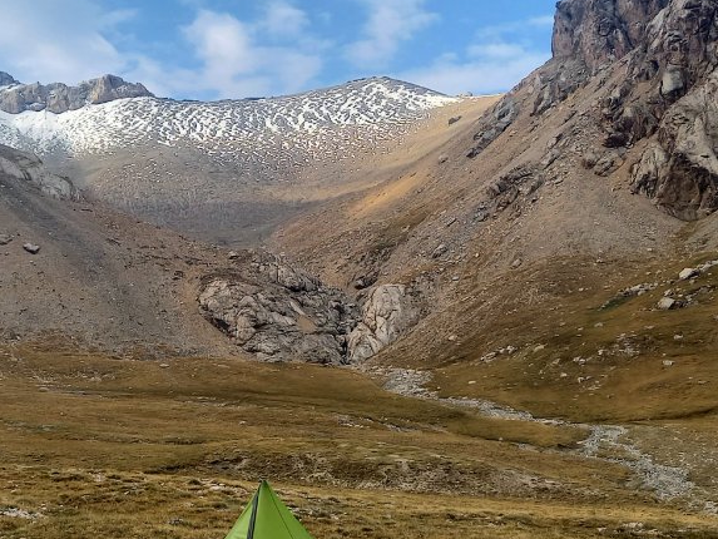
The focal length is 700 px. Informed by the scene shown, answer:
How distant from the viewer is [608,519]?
34630mm

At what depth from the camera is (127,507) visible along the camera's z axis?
3130 centimetres

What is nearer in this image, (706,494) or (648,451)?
(706,494)

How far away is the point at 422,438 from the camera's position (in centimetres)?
7027

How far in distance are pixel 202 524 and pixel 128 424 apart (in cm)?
4600

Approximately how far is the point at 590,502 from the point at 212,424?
137 feet

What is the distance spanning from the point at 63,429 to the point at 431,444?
3512 centimetres

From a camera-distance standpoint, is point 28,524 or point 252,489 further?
point 252,489

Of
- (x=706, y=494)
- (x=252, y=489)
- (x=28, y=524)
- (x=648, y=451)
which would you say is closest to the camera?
(x=28, y=524)

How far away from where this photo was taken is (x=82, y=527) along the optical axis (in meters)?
26.0

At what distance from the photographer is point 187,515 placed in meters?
30.3

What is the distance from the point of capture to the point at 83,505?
3111 centimetres

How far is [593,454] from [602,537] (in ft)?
123

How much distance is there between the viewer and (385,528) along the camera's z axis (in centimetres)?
3027

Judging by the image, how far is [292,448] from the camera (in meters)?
55.5

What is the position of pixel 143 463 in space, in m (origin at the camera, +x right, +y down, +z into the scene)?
(-16.12, 14.57, 49.85)

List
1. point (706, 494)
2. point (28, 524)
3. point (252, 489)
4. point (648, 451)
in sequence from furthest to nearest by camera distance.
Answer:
point (648, 451), point (706, 494), point (252, 489), point (28, 524)

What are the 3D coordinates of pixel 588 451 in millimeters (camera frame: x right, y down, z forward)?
(20572, 17122, 67251)

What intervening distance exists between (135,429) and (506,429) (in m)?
40.1

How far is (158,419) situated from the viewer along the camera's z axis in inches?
3001

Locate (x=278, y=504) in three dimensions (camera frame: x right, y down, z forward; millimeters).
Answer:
(-1785, 5150, 14871)

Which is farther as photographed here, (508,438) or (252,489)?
(508,438)

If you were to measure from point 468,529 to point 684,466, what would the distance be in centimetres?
3427
